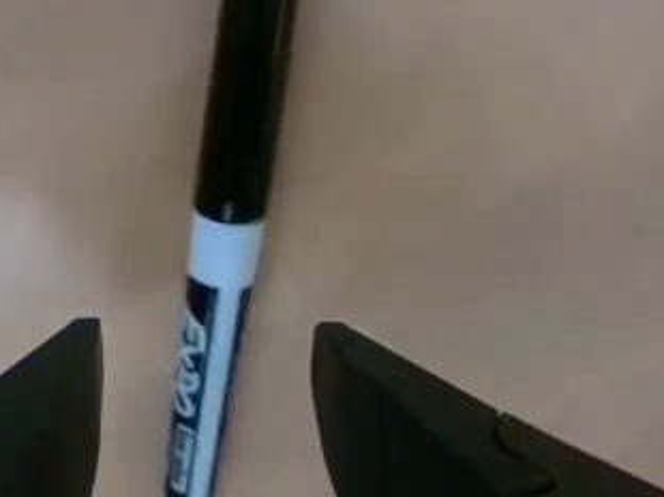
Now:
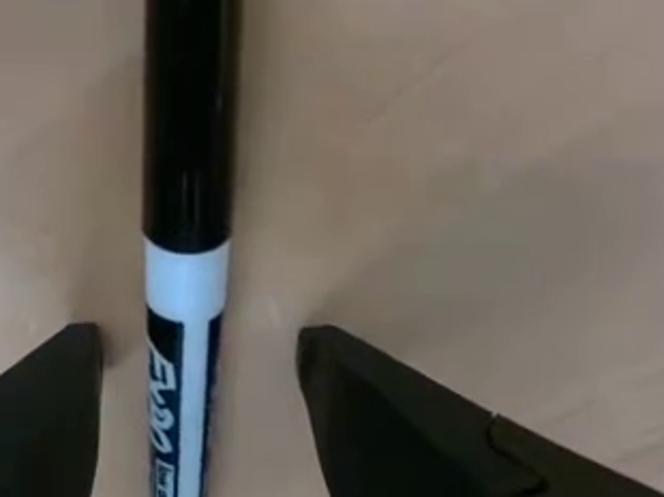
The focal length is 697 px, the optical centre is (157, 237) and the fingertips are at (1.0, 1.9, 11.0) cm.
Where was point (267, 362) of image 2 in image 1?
[286, 349]
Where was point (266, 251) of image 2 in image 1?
[296, 246]
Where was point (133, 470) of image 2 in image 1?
[152, 438]
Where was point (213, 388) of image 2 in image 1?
[237, 359]
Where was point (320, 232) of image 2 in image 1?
[347, 229]
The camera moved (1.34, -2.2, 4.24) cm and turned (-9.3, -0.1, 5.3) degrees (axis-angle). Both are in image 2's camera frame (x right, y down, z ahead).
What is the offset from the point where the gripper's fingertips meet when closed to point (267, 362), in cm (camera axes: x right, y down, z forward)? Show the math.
Match in image 1: (286, 349)
Lens distortion: small
With the camera's turn undone = (286, 349) rotated by (9.3, 0.1, -5.3) degrees = (290, 223)
Shift in y = 223 - 362 = -139 px
Pixels from centre = 223 - 237 = -14 px
Depth = (focal length * move down - pixels from centre * move ahead) / shift = (697 * (-2.2) - (-14) * 4.24) / (-139) = (-1533.4 - (-59.36)) / (-139) = -1474.04 / (-139) = 10.6 cm
Right of the camera = (x - centre x) * depth / focal length = (267 - 157) * 10.6 / 697 = 1.7 cm
Down from the camera = (y - centre y) * depth / focal length = (362 - 237) * 10.6 / 697 = 1.9 cm
From the fingertips = (right, down, depth) - fingertips = (1.7, 1.9, 10.6) - (1.0, 1.9, 11.0) = (0.7, 0.0, -0.4) cm
If I closed now, would that point be between the fingertips? yes
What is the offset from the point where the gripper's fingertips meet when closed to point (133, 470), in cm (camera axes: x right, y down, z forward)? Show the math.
Match in image 1: (152, 438)
Lens distortion: small
With the camera's turn undone = (152, 438) rotated by (9.3, 0.1, -5.3) degrees = (166, 320)
Shift in y = 320 - 470 = -150 px
Pixels from centre = 320 - 237 = 83 px
Depth = (focal length * move down - pixels from centre * move ahead) / shift = (697 * (-2.2) - 83 * 4.24) / (-150) = (-1533.4 - 351.92) / (-150) = -1885.32 / (-150) = 12.6 cm
Right of the camera = (x - centre x) * depth / focal length = (133 - 157) * 12.6 / 697 = -0.4 cm
Down from the camera = (y - centre y) * depth / focal length = (470 - 237) * 12.6 / 697 = 4.2 cm
From the fingertips = (right, down, depth) - fingertips = (-0.4, 4.2, 12.6) - (1.0, 1.9, 11.0) = (-1.4, 2.3, 1.6) cm
If I closed now, would that point be between the fingertips? no
